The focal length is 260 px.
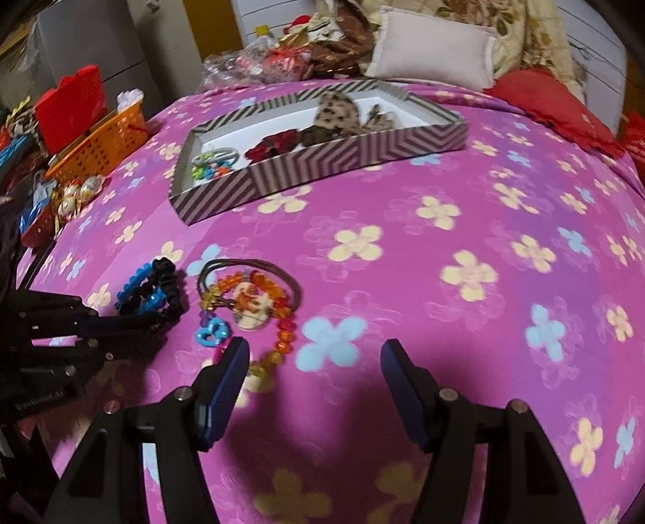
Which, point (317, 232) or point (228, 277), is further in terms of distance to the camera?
point (317, 232)

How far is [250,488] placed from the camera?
89 mm

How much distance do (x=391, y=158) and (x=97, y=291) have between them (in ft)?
1.10

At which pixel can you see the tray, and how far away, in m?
(324,165), 0.228 m

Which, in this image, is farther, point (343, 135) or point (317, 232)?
point (343, 135)

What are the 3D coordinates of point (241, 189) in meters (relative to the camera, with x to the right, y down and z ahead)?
(-0.072, -0.066, 0.218)

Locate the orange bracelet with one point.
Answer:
[282, 321]

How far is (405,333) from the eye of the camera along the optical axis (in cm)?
13.6

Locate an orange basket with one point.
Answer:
[101,144]

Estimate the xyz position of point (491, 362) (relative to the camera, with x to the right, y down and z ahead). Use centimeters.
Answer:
(9.7, 5.5, 11.5)

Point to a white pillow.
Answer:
[434, 55]

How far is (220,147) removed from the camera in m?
0.33

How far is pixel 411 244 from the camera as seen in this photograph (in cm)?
17.6

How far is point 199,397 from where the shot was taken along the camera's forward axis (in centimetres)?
6.9

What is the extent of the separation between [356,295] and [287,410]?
0.256 feet

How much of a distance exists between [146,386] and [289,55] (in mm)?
1021

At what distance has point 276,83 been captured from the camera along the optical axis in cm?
71.0

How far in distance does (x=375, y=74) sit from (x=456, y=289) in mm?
804

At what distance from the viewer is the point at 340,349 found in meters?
0.14

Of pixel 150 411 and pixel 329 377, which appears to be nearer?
pixel 150 411

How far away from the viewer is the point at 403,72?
60.9cm
